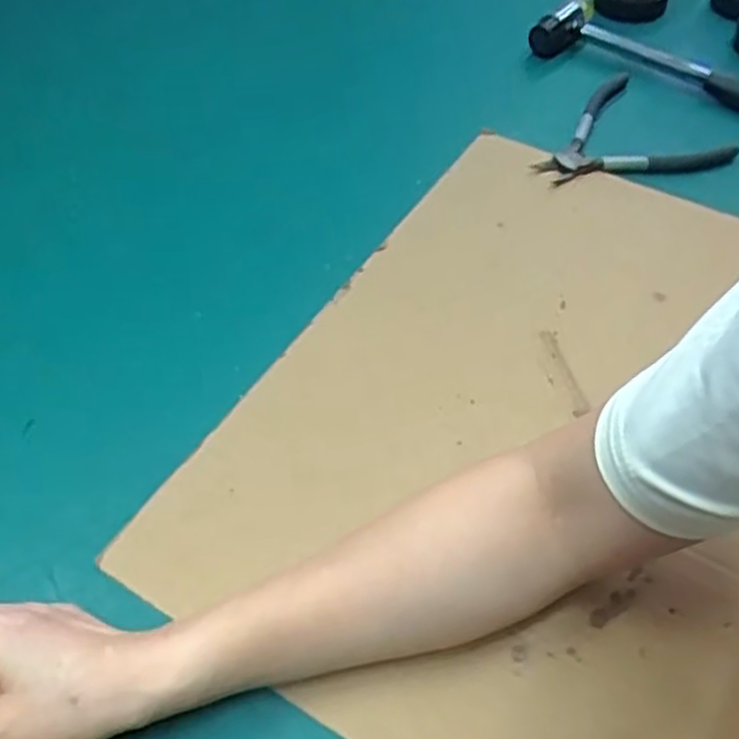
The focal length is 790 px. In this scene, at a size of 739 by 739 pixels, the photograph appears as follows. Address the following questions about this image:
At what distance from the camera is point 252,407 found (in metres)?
0.473

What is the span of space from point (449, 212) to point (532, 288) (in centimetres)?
8.5

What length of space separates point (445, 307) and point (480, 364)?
53 mm

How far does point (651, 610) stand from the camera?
0.391m

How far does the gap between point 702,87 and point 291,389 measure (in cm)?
42.7

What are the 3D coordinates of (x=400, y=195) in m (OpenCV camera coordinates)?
(0.043, -0.242, 1.099)

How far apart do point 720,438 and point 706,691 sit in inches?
5.72

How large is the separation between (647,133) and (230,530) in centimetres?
43.5

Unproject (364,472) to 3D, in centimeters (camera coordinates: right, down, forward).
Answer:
(-0.2, 6.0, 45.3)

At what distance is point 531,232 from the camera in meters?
0.557

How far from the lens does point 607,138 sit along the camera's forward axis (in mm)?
608

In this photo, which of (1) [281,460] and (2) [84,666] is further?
(1) [281,460]

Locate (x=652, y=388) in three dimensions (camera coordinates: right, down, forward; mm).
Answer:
(115, 8, 318)

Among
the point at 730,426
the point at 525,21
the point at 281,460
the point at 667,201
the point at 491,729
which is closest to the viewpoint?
the point at 730,426

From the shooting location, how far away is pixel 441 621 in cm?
36.1

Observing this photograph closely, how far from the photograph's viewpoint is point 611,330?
0.500 meters

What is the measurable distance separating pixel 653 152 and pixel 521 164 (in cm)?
10.2

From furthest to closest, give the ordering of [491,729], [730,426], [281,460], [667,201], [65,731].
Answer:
[667,201] → [281,460] → [491,729] → [65,731] → [730,426]

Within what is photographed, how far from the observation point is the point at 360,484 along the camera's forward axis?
450mm

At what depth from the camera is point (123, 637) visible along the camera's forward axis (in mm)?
353

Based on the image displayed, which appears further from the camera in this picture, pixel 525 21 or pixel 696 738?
pixel 525 21

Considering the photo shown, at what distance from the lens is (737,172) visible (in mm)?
581

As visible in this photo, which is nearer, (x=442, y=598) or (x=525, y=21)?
(x=442, y=598)
